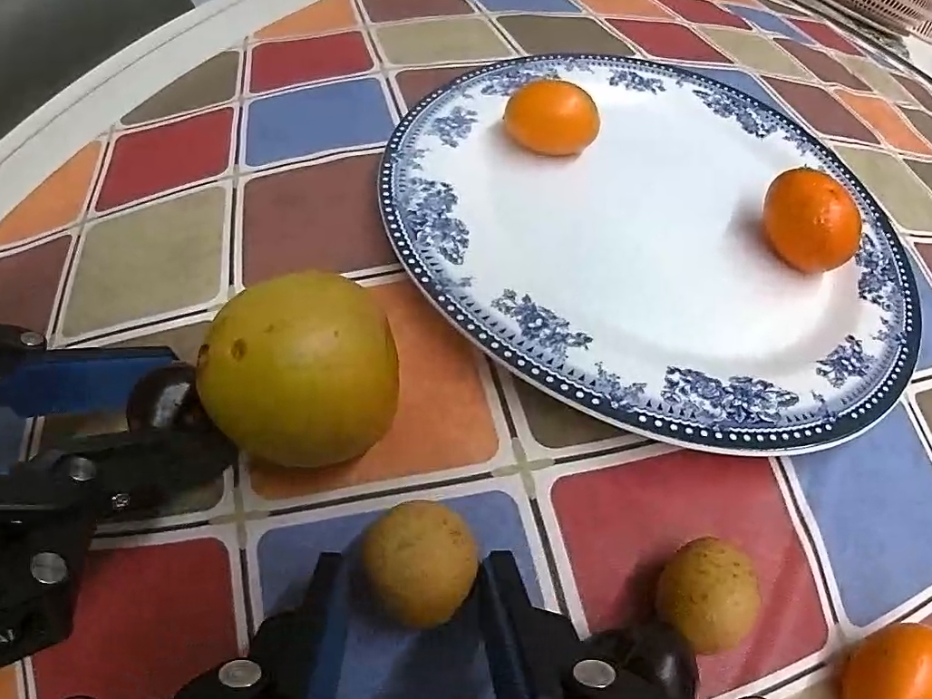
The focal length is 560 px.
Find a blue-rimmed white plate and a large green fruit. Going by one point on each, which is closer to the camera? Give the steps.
Blue-rimmed white plate: at (620, 275), depth: about 16.7 cm
Large green fruit: at (297, 381), depth: about 11.1 cm
Depths: 11.1 < 16.7
Closer to the camera: large green fruit
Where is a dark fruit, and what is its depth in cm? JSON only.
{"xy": [650, 651], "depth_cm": 9.6}
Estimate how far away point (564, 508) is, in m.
0.136
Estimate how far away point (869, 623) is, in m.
0.111
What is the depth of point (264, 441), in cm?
11.9
